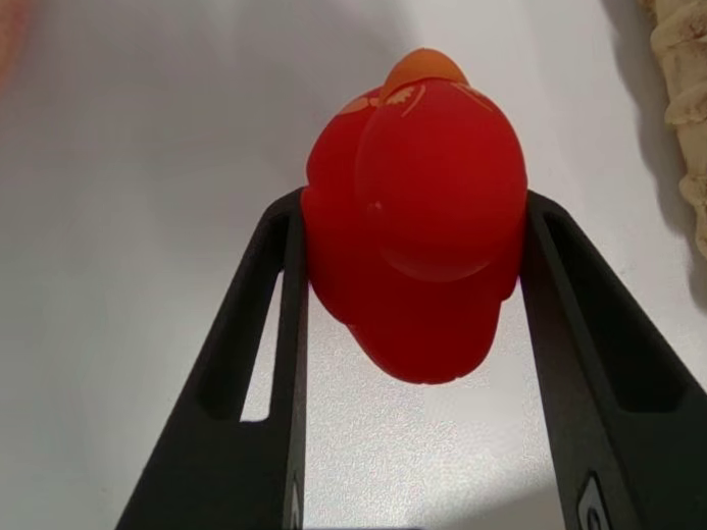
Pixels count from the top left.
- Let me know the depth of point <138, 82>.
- 0.141 m
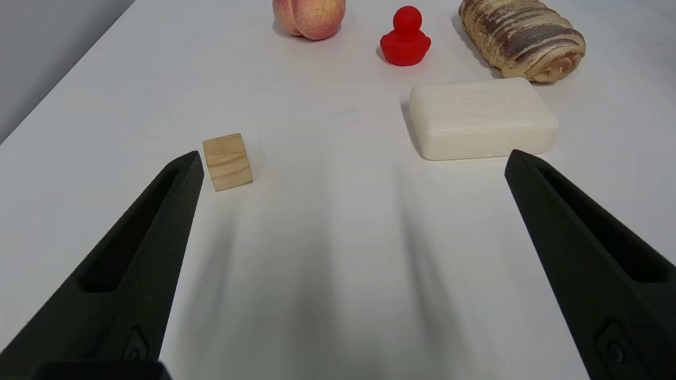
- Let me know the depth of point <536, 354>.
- 0.177 m
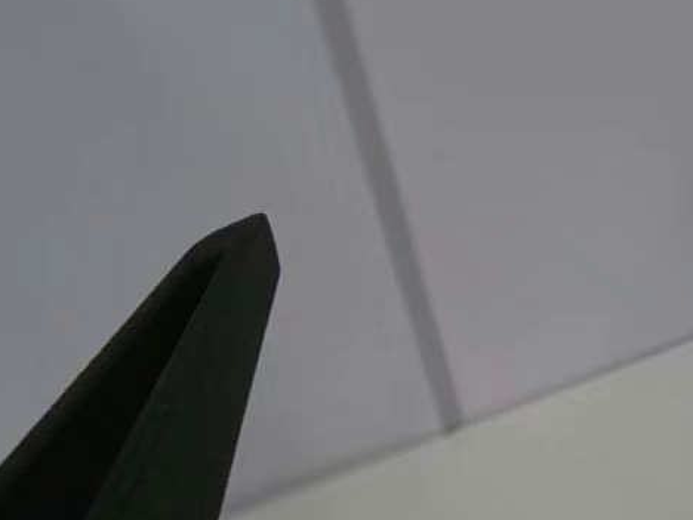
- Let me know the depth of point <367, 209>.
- 0.579 m
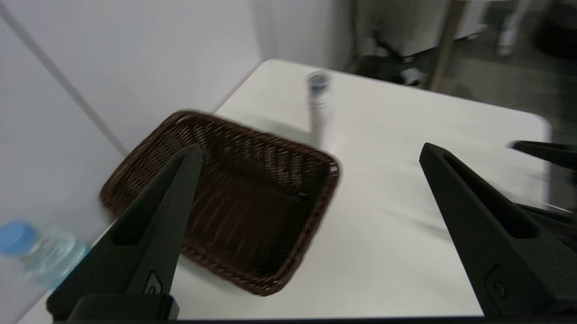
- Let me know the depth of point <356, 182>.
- 0.479 m
